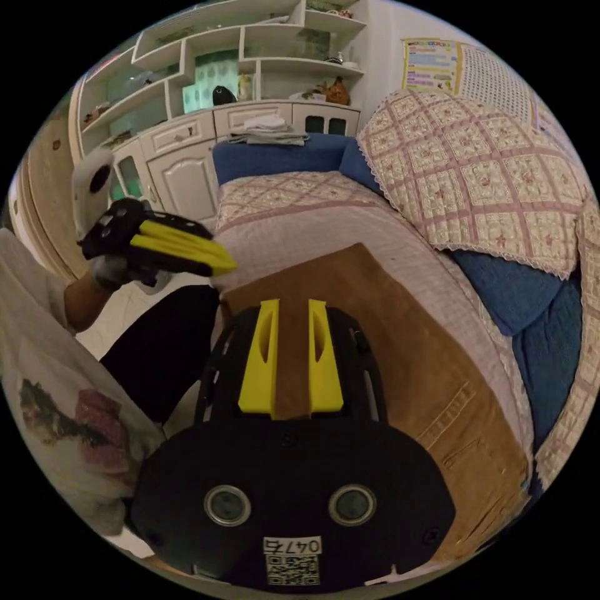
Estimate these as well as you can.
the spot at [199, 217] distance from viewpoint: 1194 mm.
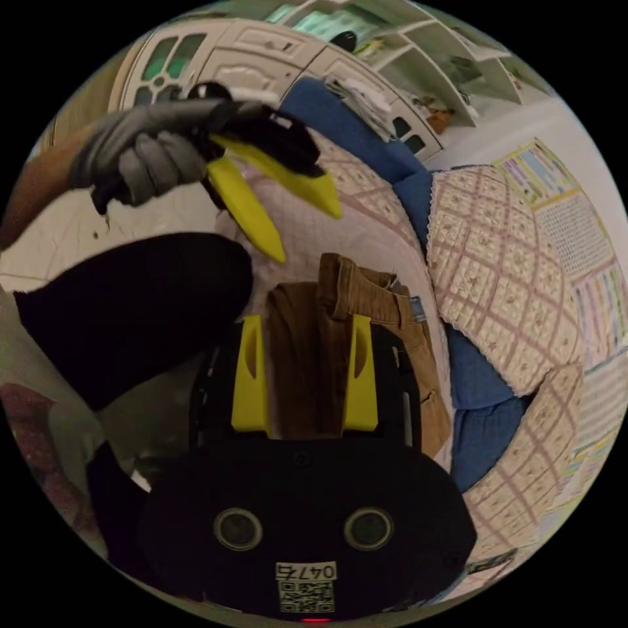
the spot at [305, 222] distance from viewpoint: 321 mm.
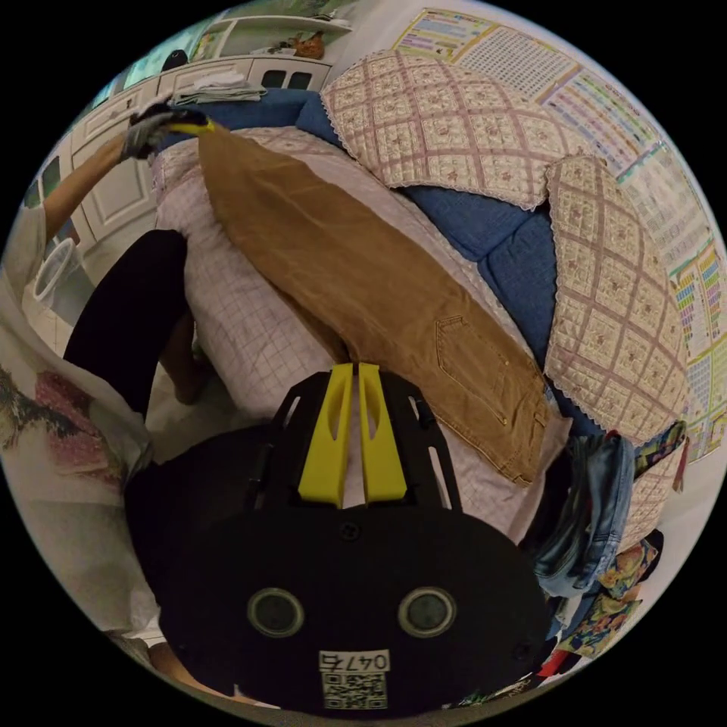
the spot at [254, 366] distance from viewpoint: 278 mm.
